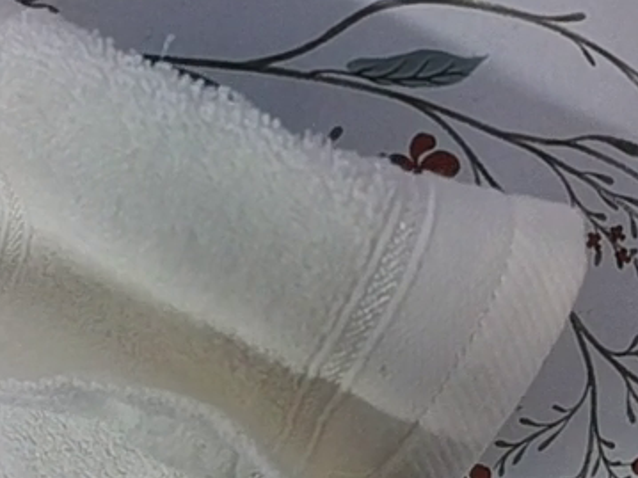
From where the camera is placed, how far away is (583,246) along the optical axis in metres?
0.12

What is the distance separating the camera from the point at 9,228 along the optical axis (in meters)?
0.12

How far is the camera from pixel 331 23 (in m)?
0.12

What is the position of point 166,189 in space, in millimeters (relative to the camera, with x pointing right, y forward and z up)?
(-30, 116, 10)

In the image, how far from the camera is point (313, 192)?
117 millimetres

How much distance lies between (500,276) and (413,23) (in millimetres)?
57

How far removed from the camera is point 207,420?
120 millimetres

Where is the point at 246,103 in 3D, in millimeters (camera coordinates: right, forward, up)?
(-15, 119, 27)

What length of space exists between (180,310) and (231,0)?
0.07 metres

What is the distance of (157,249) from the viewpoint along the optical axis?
0.12 m

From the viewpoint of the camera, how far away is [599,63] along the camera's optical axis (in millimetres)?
127

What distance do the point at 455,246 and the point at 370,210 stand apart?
0.062 feet

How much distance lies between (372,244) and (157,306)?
4.5cm

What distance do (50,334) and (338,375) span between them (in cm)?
6.1

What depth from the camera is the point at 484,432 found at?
0.12 metres

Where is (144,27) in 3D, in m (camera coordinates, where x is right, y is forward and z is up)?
(-0.038, 0.123, 0.046)

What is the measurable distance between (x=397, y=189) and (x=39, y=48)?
3.13 inches

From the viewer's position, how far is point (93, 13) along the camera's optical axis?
0.12m
